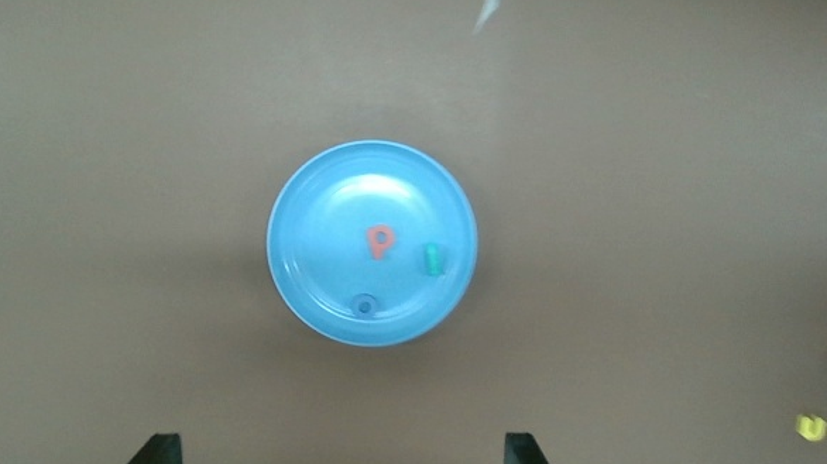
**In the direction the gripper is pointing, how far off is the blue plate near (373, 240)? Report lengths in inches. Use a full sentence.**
Projected onto the approach axis, the distance from the fingertips to the blue plate near (373, 240) comes to 14.9 inches.

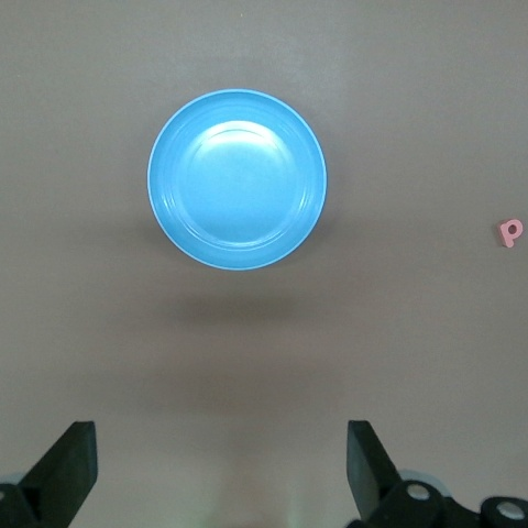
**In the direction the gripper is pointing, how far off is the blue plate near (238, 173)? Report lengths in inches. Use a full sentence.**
Projected onto the approach axis, the distance from the fingertips to the blue plate near (238, 173) comes to 13.3 inches.

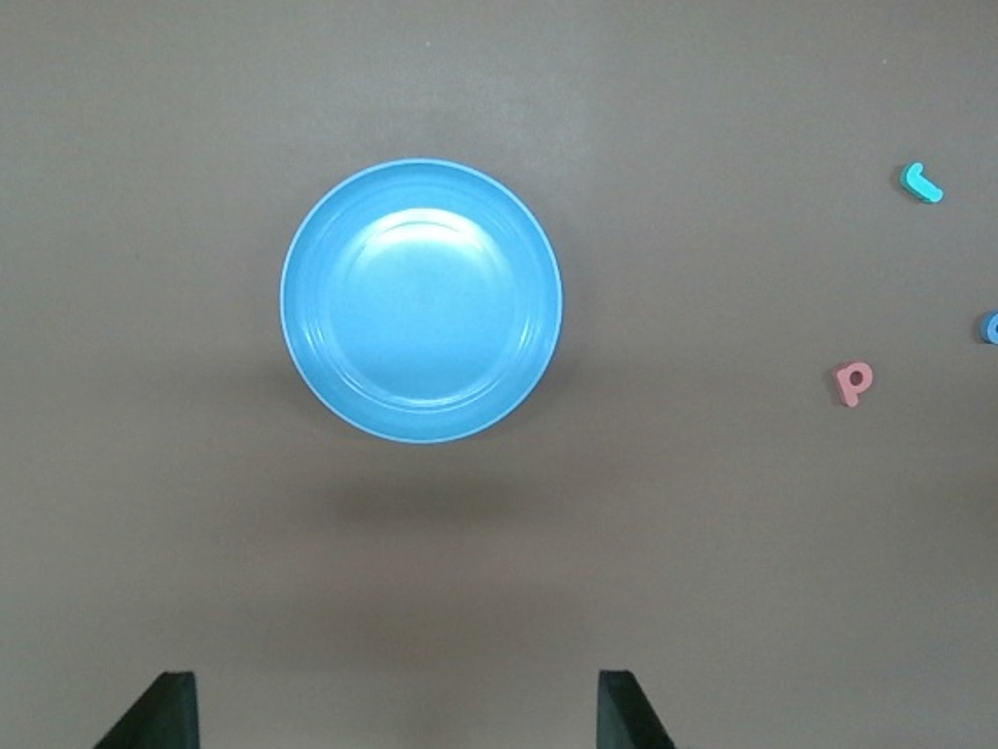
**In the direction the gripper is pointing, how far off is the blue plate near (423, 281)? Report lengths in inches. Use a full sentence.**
Projected onto the approach axis, the distance from the fingertips to the blue plate near (423, 281) comes to 13.4 inches.

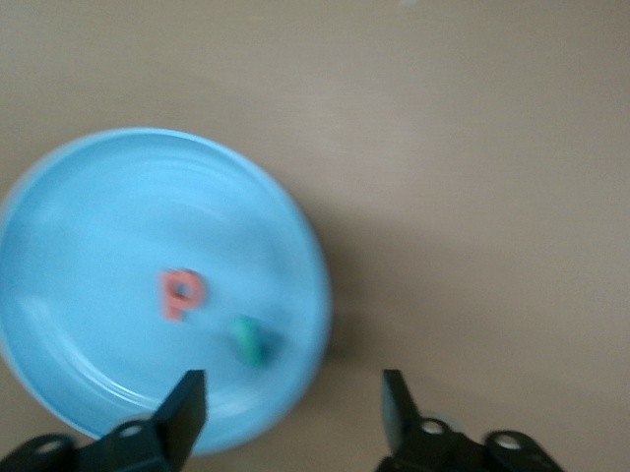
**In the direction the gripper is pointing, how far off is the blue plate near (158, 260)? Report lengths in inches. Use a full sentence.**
Projected onto the approach axis, the distance from the fingertips to the blue plate near (158, 260) comes to 3.2 inches.

